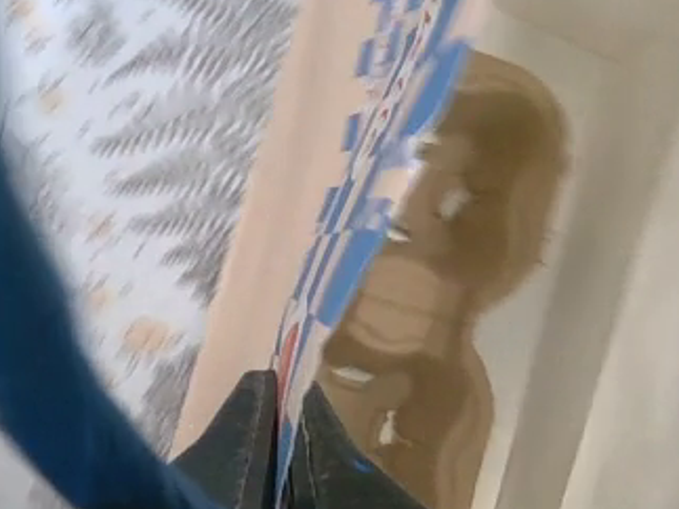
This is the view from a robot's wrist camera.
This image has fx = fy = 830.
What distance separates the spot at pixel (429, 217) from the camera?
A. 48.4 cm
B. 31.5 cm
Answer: B.
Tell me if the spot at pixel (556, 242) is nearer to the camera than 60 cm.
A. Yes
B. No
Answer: A.
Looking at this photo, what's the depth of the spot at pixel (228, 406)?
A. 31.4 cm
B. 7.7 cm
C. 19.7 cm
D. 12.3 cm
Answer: D.
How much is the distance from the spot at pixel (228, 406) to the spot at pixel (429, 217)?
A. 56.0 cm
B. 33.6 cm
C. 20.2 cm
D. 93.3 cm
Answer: C.
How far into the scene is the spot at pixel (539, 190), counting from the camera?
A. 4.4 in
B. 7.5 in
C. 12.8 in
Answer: C.
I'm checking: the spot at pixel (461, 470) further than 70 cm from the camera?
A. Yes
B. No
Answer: B.
